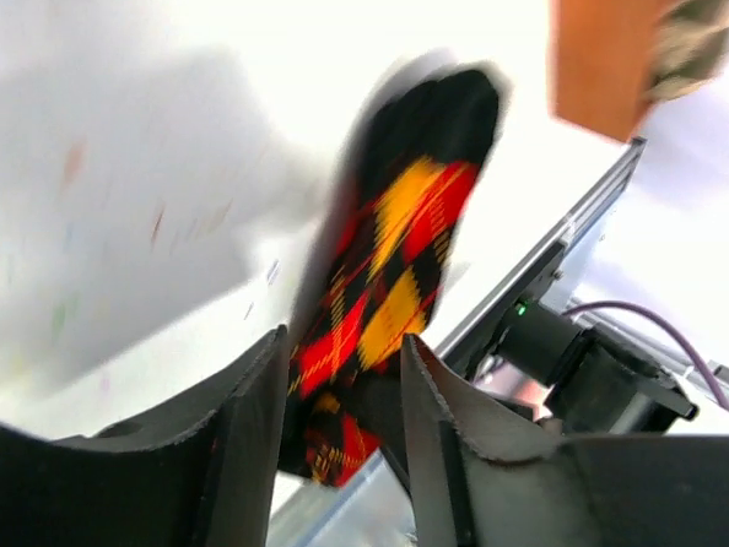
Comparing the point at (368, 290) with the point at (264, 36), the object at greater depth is the point at (368, 290).
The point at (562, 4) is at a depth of nine inches.
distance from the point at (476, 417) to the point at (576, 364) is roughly fourteen inches
